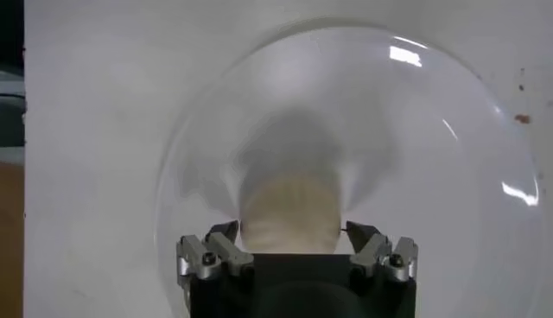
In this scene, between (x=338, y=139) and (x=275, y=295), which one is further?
(x=338, y=139)

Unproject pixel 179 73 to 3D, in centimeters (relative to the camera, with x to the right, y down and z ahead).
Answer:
(-8.7, -7.4, 24.3)

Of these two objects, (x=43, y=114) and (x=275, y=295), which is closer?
(x=275, y=295)

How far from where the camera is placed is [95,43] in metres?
0.24

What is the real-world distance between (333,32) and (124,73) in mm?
178

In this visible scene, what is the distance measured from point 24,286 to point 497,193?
0.41 meters

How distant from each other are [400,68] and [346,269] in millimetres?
169

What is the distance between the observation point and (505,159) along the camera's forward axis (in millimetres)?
238

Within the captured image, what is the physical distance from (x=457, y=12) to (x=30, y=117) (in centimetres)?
38.8

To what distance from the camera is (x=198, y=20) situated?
246 mm

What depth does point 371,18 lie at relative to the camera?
25.5 centimetres

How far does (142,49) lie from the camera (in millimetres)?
242

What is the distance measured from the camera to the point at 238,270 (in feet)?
0.47

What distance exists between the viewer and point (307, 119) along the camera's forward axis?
241 millimetres

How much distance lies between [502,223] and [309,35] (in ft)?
0.75

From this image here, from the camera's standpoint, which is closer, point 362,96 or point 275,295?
point 275,295

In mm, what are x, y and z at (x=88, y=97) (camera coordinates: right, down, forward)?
(-162, -54, 238)

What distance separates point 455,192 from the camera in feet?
0.82

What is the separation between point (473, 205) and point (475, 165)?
35 mm

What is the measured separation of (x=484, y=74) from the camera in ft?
0.85

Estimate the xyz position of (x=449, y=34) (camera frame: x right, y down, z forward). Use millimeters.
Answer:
(157, -116, 259)
